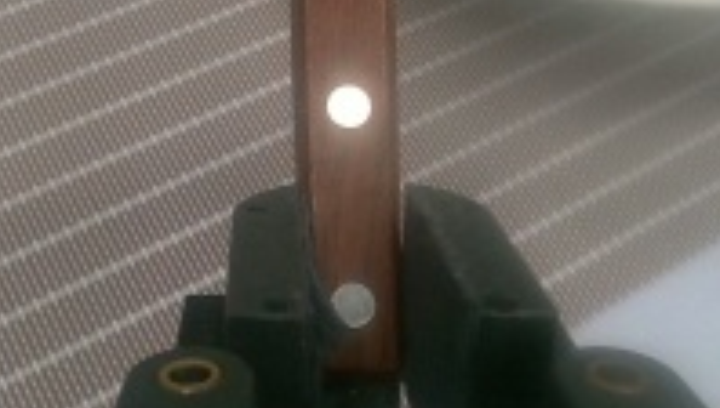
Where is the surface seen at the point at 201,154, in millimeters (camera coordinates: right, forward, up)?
(-39, 192, 12)

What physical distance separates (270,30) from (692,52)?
11.8 centimetres

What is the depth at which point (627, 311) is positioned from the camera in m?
0.196

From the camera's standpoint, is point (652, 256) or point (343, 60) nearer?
point (343, 60)

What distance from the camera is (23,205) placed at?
0.177m

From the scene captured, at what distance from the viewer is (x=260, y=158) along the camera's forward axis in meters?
0.194

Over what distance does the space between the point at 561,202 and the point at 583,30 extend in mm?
55

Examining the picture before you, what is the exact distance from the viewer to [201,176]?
189 millimetres

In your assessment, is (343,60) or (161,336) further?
(161,336)

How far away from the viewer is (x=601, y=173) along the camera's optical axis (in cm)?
21.1

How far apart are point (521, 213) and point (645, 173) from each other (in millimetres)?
37

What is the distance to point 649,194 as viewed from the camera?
211 mm

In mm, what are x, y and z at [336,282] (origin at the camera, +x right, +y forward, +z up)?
(-3, 100, -10)

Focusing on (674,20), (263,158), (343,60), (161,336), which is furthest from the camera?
(674,20)

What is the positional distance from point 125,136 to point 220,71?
0.100 feet

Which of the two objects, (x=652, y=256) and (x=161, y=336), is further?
(x=652, y=256)

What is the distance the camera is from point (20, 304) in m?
0.168

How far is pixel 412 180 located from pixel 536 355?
0.124 metres

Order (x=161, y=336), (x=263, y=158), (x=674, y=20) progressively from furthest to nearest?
(x=674, y=20), (x=263, y=158), (x=161, y=336)

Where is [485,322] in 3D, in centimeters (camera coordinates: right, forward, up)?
(1.2, 7.6, -1.1)

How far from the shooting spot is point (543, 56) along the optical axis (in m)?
0.224

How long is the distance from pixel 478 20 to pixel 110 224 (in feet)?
0.376

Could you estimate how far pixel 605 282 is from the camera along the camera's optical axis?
19.8 centimetres
